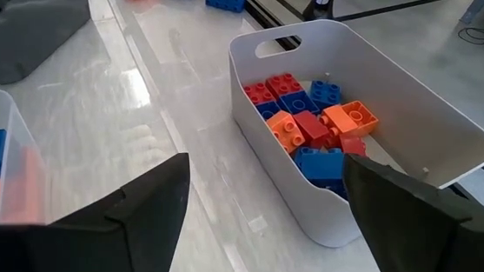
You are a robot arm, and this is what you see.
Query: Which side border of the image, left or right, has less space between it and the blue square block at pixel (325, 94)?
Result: Right
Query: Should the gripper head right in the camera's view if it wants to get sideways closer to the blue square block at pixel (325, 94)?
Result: Yes
